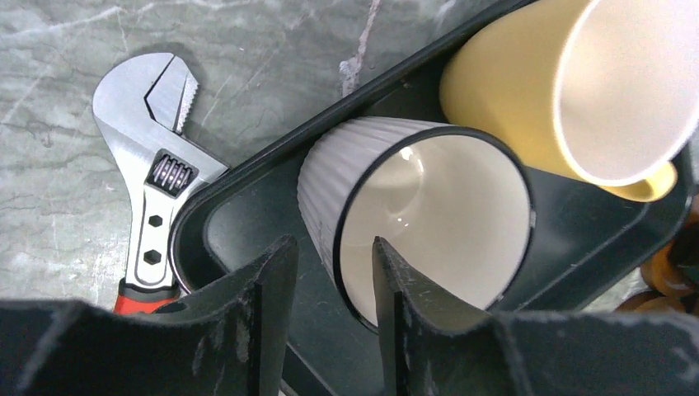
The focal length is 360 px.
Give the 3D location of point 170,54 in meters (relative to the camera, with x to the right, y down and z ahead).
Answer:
(-0.084, -0.069, 0.167)

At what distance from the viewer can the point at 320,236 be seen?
0.475 feet

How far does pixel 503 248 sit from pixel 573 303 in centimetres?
18.3

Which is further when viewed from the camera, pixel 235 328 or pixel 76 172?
pixel 76 172

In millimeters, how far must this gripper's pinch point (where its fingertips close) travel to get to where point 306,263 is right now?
85

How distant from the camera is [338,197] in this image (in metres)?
0.129

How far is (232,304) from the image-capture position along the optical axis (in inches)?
3.01

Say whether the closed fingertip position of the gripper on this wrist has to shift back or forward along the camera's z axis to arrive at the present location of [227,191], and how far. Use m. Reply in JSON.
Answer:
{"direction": "forward", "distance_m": 0.040}

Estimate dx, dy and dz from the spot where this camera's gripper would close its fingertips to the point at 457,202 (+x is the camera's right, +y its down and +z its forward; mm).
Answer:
(60, -16, 28)

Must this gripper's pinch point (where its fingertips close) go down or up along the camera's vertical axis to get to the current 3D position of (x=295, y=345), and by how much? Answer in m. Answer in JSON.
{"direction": "down", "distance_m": 0.082}

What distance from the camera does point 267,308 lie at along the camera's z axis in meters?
0.093

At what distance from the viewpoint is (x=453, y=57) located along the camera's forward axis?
20.3 cm

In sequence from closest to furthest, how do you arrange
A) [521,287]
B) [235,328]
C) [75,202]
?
[235,328]
[75,202]
[521,287]

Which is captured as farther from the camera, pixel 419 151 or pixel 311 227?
pixel 419 151

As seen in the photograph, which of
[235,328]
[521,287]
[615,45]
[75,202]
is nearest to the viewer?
[235,328]

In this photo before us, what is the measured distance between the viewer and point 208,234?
20.5 cm

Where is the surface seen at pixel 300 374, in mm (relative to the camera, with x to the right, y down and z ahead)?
(-33, 118, 240)

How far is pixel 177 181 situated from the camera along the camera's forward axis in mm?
182

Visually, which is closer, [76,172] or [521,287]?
[76,172]

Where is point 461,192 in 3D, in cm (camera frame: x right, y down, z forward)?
(5.4, -0.4, 17.2)

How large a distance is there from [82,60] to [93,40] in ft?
0.035

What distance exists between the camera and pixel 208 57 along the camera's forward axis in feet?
0.598

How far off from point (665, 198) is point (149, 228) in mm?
387

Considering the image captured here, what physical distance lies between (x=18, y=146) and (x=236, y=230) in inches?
4.35

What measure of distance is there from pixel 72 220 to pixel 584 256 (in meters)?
0.367

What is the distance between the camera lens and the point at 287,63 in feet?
0.637
